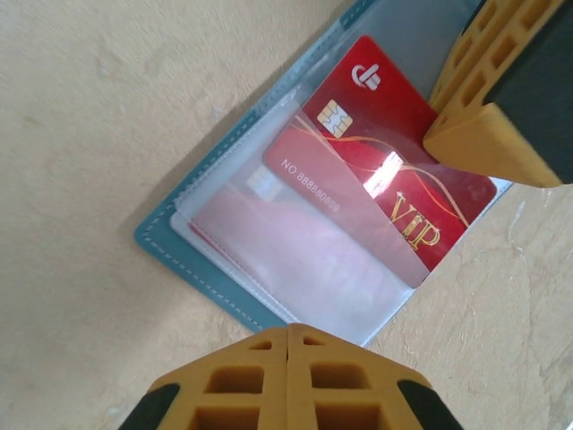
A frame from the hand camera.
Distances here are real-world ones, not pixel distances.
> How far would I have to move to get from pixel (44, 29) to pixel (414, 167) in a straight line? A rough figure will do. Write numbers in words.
Five inches
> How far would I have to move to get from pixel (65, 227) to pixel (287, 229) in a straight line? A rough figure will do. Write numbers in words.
Three inches
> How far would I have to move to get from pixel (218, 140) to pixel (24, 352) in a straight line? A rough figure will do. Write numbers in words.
Four inches
